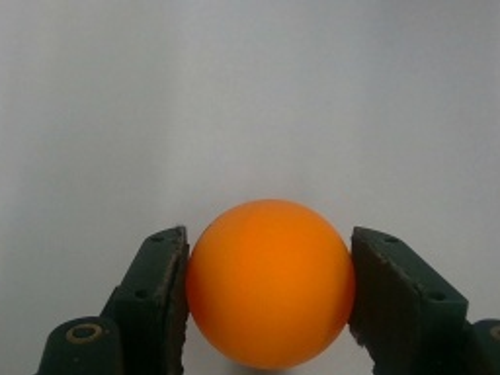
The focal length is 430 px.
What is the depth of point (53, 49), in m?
0.163
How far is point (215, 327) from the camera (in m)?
0.080
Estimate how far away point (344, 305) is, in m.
0.083
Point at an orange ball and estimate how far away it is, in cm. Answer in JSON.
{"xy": [270, 266], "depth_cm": 7.6}
